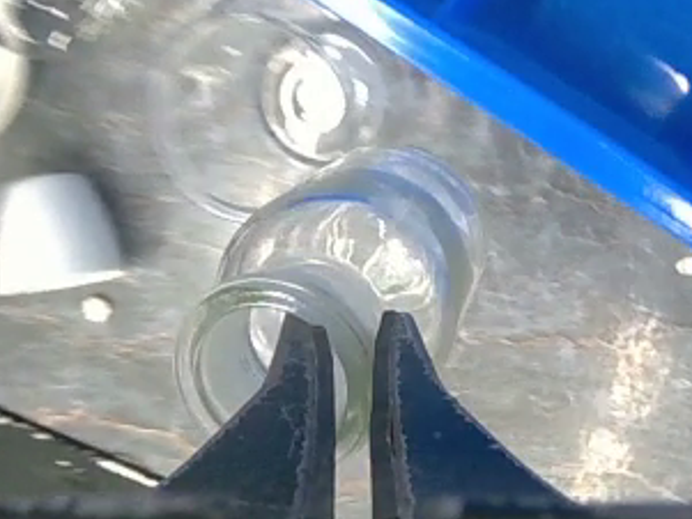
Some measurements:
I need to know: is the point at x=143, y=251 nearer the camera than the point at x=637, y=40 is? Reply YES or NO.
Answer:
NO.
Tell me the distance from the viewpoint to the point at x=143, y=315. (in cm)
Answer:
34.7
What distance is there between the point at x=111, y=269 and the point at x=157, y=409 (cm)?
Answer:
6.9
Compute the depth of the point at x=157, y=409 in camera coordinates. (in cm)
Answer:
35.6
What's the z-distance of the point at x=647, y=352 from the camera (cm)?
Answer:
30.0
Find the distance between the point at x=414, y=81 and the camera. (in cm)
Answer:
29.7
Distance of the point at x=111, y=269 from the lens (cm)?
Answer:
31.6
